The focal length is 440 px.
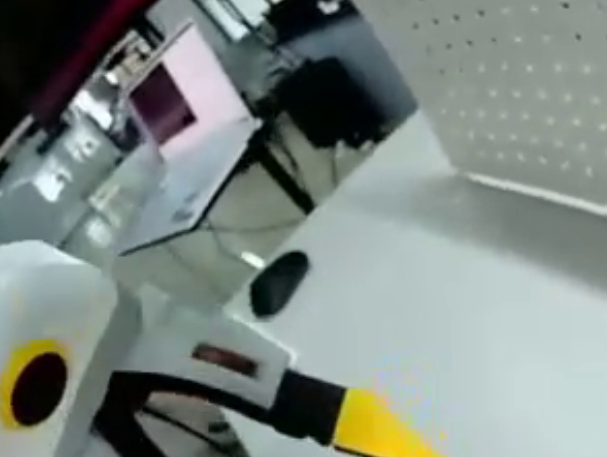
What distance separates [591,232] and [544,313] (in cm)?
9.6

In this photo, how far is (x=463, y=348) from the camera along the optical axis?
0.334 m

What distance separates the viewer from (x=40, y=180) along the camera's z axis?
194.33 inches

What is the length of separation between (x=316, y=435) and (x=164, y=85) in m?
0.864

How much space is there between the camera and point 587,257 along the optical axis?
0.317 metres

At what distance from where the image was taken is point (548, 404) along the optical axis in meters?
0.252

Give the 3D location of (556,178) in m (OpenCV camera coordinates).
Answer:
(0.235, -0.057, 0.366)

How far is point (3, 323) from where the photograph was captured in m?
0.087

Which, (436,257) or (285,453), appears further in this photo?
(436,257)

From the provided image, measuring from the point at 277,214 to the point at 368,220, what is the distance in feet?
7.344

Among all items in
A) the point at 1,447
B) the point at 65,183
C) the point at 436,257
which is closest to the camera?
the point at 1,447

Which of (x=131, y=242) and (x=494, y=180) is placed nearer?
(x=494, y=180)

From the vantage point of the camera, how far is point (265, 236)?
8.770ft

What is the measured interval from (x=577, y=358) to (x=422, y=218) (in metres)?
0.262

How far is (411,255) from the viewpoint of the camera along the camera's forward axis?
45.9 centimetres

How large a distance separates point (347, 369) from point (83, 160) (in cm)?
552.8

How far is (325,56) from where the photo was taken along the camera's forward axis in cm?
257.9

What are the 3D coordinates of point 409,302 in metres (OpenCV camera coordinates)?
(0.103, 0.071, 0.411)

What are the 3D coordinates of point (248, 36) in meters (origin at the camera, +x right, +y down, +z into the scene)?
(-0.676, -2.298, 4.820)

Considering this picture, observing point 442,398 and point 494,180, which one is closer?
point 442,398

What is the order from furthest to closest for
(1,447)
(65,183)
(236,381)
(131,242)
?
(65,183), (131,242), (236,381), (1,447)

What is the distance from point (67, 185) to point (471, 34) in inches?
223.24

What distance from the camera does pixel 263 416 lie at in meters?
0.139
